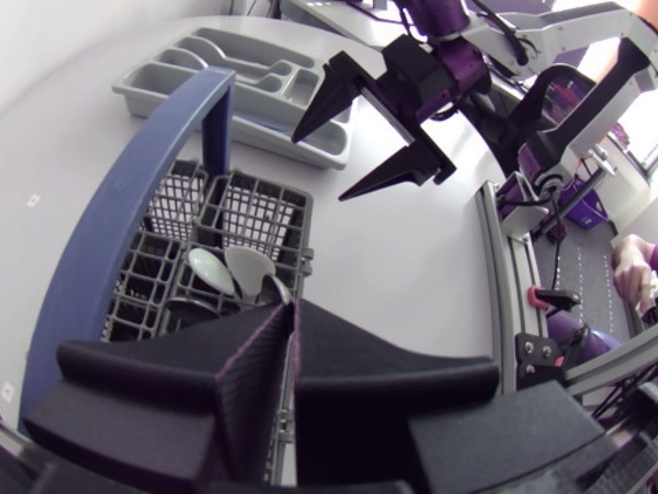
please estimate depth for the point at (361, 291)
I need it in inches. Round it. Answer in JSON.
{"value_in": 13}
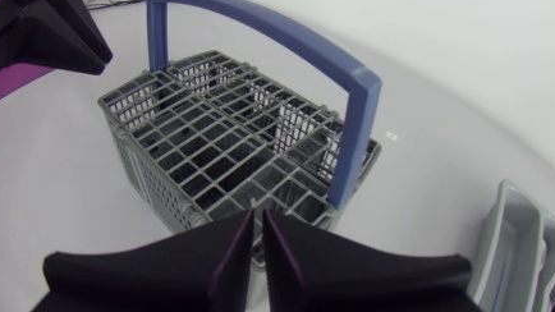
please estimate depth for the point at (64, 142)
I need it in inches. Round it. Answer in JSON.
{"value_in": 13}
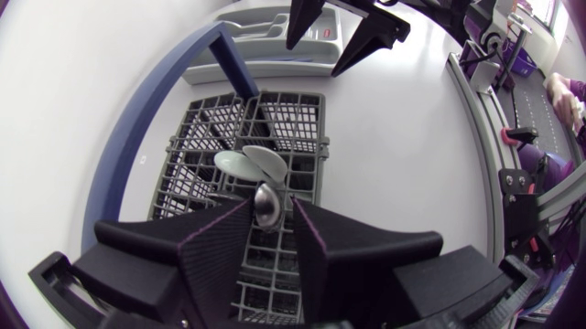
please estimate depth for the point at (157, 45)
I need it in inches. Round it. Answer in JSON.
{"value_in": 26}
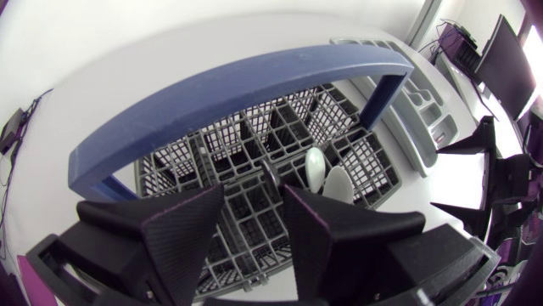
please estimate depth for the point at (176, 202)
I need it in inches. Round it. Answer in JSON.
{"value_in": 3}
